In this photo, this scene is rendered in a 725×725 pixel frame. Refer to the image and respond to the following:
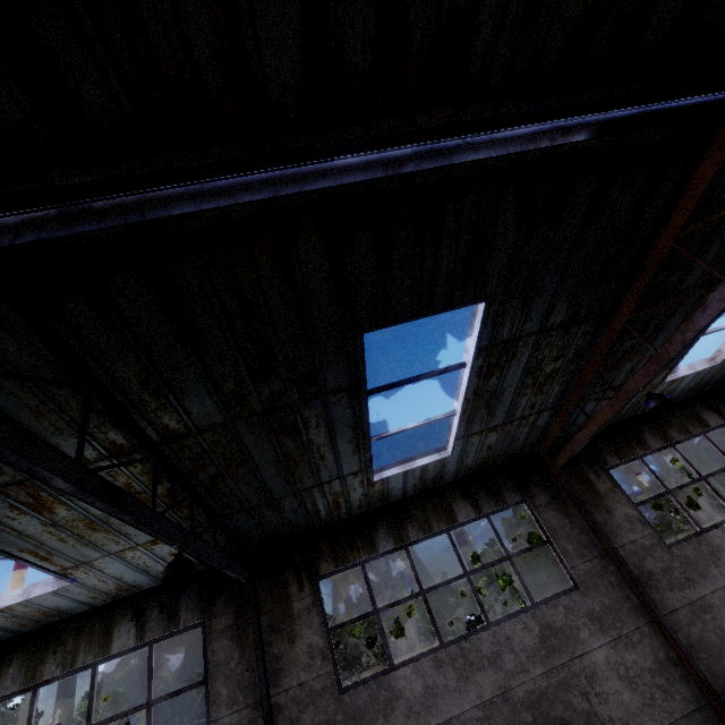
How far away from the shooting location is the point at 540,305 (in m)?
5.74

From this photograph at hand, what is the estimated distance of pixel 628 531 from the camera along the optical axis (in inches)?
343

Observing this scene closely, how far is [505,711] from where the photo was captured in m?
6.84

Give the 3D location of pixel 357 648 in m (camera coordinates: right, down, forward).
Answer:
(-0.33, 18.60, 23.58)

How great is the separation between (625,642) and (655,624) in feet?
2.63

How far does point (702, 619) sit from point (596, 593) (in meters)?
2.09

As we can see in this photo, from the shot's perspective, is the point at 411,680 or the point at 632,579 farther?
the point at 632,579

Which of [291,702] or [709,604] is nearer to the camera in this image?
[291,702]

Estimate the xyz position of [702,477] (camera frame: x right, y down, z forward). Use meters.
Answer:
(8.95, 3.02, 9.53)

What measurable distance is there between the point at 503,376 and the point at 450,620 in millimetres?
23364

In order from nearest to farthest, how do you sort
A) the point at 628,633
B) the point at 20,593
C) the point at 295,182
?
the point at 295,182 → the point at 20,593 → the point at 628,633

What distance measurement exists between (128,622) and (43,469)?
727 centimetres

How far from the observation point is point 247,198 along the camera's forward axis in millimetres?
3100

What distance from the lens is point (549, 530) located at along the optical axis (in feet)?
28.8

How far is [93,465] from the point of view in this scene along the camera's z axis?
5.03 metres

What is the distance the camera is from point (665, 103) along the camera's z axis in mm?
3992

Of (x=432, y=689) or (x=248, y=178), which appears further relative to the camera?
(x=432, y=689)

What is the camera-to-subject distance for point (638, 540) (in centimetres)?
859

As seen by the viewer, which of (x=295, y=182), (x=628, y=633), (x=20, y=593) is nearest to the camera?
(x=295, y=182)

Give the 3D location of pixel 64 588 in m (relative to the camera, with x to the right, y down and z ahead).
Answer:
(-5.81, 4.40, 7.06)

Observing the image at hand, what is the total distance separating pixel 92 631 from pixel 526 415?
10571 millimetres

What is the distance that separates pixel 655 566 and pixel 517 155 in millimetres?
9556

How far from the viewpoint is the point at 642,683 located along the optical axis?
704 cm
